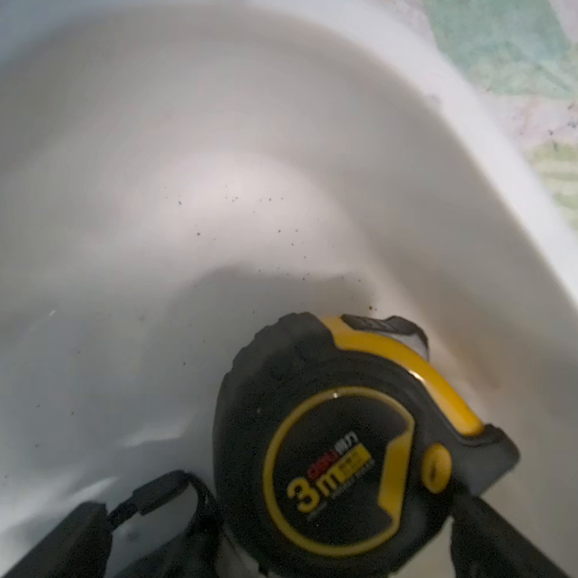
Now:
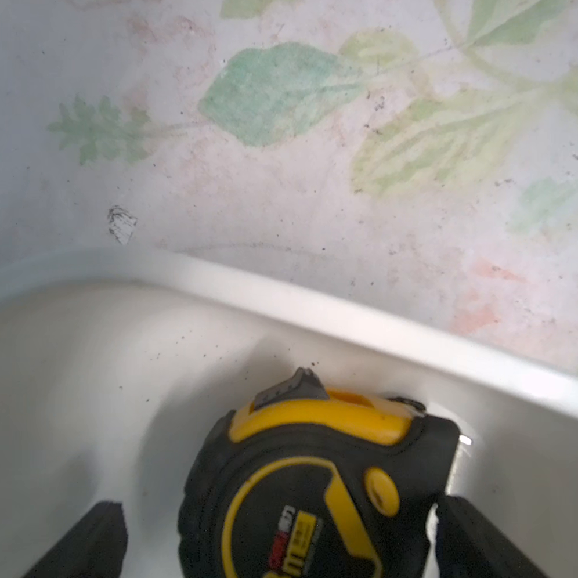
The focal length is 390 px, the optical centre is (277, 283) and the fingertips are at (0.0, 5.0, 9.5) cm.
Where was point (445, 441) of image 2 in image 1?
[505, 459]
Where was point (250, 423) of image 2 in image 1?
[356, 340]
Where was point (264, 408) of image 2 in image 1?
[370, 333]
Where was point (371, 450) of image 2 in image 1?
[448, 430]
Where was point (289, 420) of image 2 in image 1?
[397, 361]
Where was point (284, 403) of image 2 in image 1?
[394, 341]
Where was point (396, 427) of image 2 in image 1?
[471, 423]
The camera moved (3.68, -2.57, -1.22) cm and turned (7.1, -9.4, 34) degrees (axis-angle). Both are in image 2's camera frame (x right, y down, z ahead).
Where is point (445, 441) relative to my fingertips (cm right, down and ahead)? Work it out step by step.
Match in image 1: (505, 459)
Lens distortion: small
Corrected for the turn = (505, 459) rotated by (-7.1, 9.4, -34) degrees = (702, 334)
Shift in x = 702 - 445 = 257 px
Pixels from centre = 702 - 277 = 425 px
Depth = (focal length * move right - pixels from centre * move ahead) / shift = (390 * 3.68 - 425 * (-1.22)) / 257 = (1435.2 - (-518.5)) / 257 = 1953.7 / 257 = 7.6 cm
Right of the camera ~ 3.3 cm
Down from the camera ~ 2.9 cm
Offset = (right, down, depth) - fingertips = (3.3, 2.9, 7.6) - (0.0, 5.0, 9.5) = (3.3, -2.1, -1.9) cm
Is that point where the fingertips would close? no
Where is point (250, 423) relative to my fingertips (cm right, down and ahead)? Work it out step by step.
Match in image 1: (356, 340)
Lens distortion: small
Corrected for the turn = (356, 340) rotated by (-7.1, 9.4, -34) degrees = (459, 314)
Shift in x = 459 - 250 = 209 px
Pixels from centre = 459 - 277 = 182 px
Depth = (focal length * move right - pixels from centre * move ahead) / shift = (390 * 3.68 - 182 * (-1.22)) / 209 = (1435.2 - (-222.04)) / 209 = 1657.24 / 209 = 7.9 cm
Right of the camera ~ -0.5 cm
Down from the camera ~ 2.6 cm
Offset = (right, down, depth) - fingertips = (-0.5, 2.6, 7.9) - (0.0, 5.0, 9.5) = (-0.5, -2.4, -1.6) cm
Is that point where the fingertips would close? no
